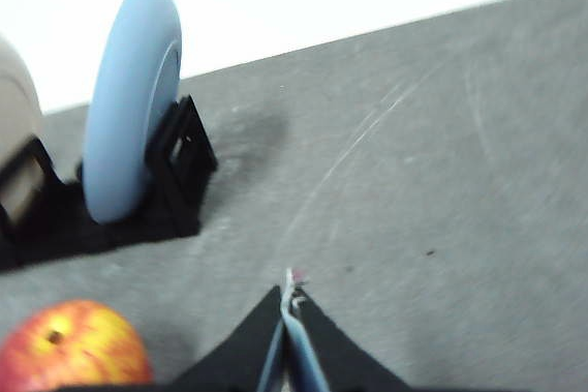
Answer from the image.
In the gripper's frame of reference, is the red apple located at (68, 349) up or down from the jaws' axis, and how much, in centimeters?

Move 7.2 centimeters down.

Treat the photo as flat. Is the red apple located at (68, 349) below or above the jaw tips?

In the photo, the red apple located at (68, 349) is below the jaw tips.

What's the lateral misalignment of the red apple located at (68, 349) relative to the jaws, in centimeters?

It's 10.5 centimeters to the left.

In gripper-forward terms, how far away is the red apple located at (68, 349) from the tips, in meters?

Close to 0.070 meters.

